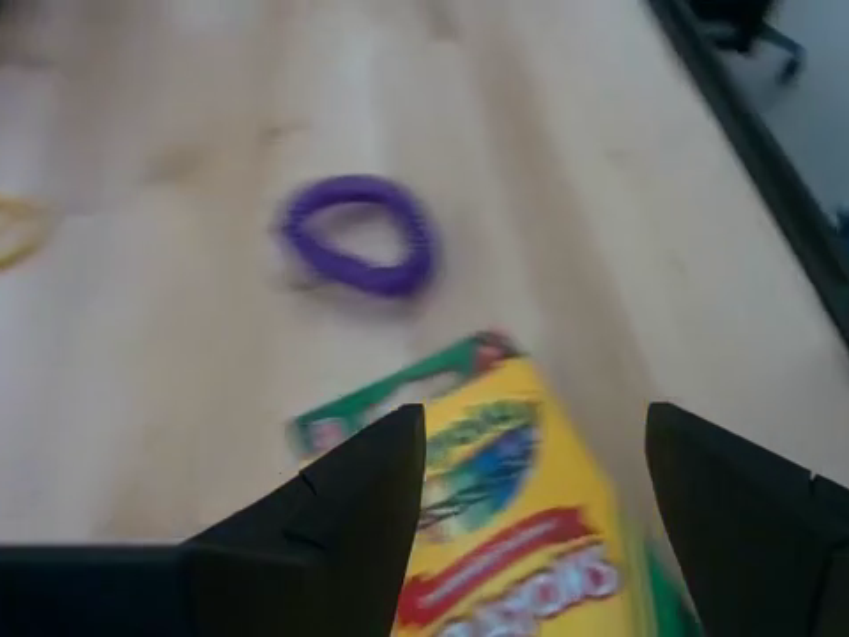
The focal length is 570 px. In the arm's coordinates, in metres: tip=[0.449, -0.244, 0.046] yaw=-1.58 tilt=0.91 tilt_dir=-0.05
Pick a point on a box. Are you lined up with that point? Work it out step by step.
Box: pixel (510, 505)
Going straight down, the gripper lands at: (519, 492)
Error right in the image ≈ -0.003 m
Error up in the image ≈ -0.003 m
Image right, in the arm's axes = (cos(yaw), sin(yaw)) = (cos(-1.58), sin(-1.58)) = (-0.009, -1.000)
Image up, in the arm's axes = (-sin(yaw), cos(yaw)) = (1.000, -0.009)
Move = error right * image right + error up * image up = -0.003 * (-0.009, -1.000) + (-0.003) * (1.000, -0.009) = (-0.003, 0.003) m
New position = tip + move = (0.449, -0.244) + (-0.003, 0.003) = (0.446, -0.241) m
Length of the move = sqrt((-0.003)^2 + 0.003^2) = 0.004 m
Lined up (within 0.02 m)? 0.004 < 0.02, so yes
